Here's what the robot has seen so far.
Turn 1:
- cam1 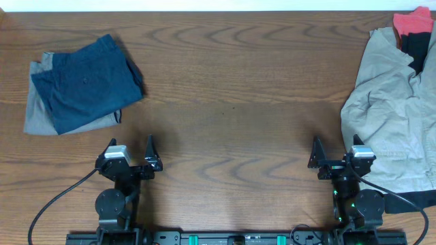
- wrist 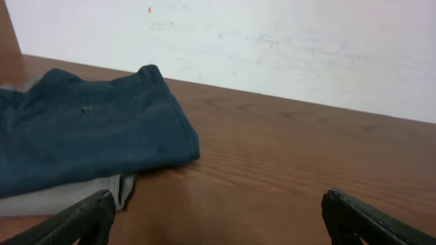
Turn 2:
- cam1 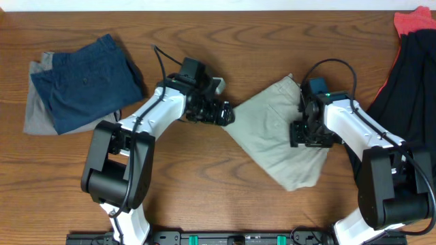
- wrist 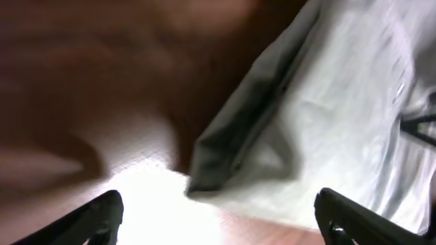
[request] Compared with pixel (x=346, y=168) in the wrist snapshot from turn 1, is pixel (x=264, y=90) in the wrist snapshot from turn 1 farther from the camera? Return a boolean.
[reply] True
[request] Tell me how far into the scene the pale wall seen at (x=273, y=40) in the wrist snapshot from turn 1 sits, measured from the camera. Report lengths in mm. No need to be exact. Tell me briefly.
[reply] I'd estimate 550 millimeters.
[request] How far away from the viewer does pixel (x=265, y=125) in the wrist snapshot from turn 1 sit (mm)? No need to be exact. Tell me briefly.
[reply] The depth is 481 millimeters.
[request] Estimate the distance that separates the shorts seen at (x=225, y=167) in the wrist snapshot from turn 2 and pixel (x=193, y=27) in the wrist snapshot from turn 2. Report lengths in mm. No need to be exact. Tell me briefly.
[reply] 81 millimeters or so.
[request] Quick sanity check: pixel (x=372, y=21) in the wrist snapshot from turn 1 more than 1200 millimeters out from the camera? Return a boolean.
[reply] False
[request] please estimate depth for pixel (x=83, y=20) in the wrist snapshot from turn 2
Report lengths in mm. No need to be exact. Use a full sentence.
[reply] Pixel (x=83, y=20) in the wrist snapshot from turn 2 sits about 92 millimeters away.
